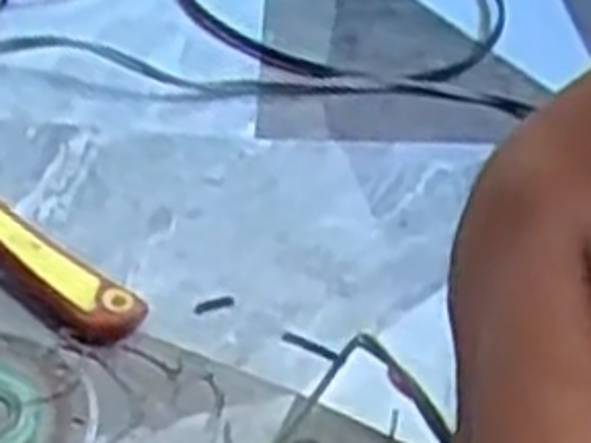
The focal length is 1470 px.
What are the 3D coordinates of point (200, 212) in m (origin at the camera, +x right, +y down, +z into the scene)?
(-0.046, -0.004, 0.711)

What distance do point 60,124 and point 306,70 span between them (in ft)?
0.459

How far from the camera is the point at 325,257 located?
27.86 inches

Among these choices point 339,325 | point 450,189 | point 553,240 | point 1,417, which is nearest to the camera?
point 553,240

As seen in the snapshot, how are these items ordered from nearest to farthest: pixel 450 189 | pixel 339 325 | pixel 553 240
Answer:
pixel 553 240, pixel 339 325, pixel 450 189

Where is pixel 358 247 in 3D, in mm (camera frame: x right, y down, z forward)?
(30, 12, 718)

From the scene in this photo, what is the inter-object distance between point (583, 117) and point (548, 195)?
29mm

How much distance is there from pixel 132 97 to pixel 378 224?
0.142 metres

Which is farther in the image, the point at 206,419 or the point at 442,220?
the point at 442,220

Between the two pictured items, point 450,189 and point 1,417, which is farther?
point 450,189

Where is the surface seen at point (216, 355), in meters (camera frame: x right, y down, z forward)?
(-0.036, 0.061, 0.664)

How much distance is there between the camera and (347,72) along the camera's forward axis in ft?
2.673

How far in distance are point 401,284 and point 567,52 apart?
7.62 inches

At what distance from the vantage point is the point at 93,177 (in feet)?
2.327

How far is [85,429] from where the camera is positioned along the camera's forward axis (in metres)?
0.623

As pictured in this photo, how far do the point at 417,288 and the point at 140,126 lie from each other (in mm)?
162

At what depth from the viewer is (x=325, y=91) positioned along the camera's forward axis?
797 millimetres

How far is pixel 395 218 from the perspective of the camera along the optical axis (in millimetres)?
737

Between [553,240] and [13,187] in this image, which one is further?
[13,187]

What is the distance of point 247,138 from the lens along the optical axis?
29.90 inches

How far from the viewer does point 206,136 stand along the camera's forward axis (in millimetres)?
754

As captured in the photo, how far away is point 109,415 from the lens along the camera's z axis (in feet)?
2.071

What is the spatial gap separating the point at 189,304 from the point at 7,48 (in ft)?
0.607
